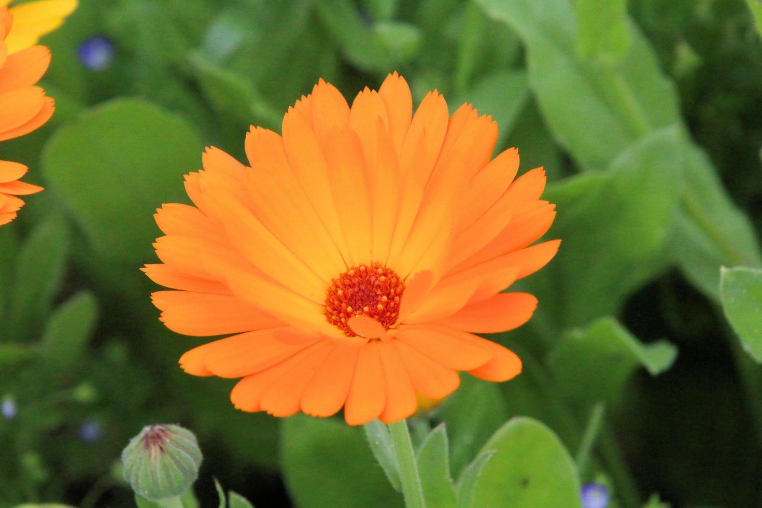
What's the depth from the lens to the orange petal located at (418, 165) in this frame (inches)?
Roughly 8.0 inches.
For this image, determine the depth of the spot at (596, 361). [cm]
Roughly 31.7 centimetres.
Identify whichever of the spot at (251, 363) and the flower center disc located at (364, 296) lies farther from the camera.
The flower center disc located at (364, 296).
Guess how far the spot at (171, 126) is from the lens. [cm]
Roughly 33.3 centimetres.
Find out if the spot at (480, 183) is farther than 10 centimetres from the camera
Yes.
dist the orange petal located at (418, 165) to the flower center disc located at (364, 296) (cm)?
Roughly 3.2 centimetres.
